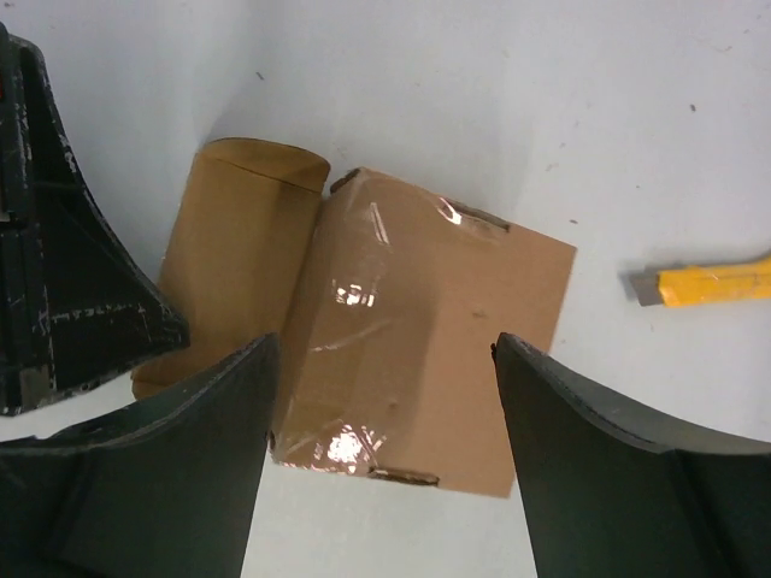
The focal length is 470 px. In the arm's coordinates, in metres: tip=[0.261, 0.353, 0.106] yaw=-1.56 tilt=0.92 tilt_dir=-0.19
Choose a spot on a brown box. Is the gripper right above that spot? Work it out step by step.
Brown box: at (413, 282)
Going straight down, the gripper lands at: (370, 338)
Error right in the image ≈ 0.017 m
Error up in the image ≈ 0.021 m
Image right, in the arm's axes = (cos(yaw), sin(yaw)) = (cos(-1.56), sin(-1.56)) = (0.011, -1.000)
Image up, in the arm's axes = (-sin(yaw), cos(yaw)) = (1.000, 0.011)
Move = error right · image right + error up · image up = 0.017 · (0.011, -1.000) + 0.021 · (1.000, 0.011) = (0.021, -0.017) m
New position = tip + move = (0.261, 0.353) + (0.021, -0.017) = (0.282, 0.336) m
Distance to move = √(0.021² + (-0.017)²) = 0.027 m
Lined up (within 0.02 m)? 0.027 ≥ 0.02, so no
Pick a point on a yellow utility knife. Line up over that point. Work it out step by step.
Yellow utility knife: at (692, 285)
Going straight down, the gripper lands at: (370, 338)
Error right in the image ≈ 0.209 m
Error up in the image ≈ 0.020 m
Image right, in the arm's axes = (cos(yaw), sin(yaw)) = (cos(-1.56), sin(-1.56)) = (0.011, -1.000)
Image up, in the arm's axes = (-sin(yaw), cos(yaw)) = (1.000, 0.011)
Move = error right · image right + error up · image up = 0.209 · (0.011, -1.000) + 0.020 · (1.000, 0.011) = (0.022, -0.209) m
New position = tip + move = (0.261, 0.353) + (0.022, -0.209) = (0.283, 0.144) m
Distance to move = √(0.022² + (-0.209)²) = 0.210 m
Lined up to begin with (within 0.02 m)? 0.210 ≥ 0.02, so no
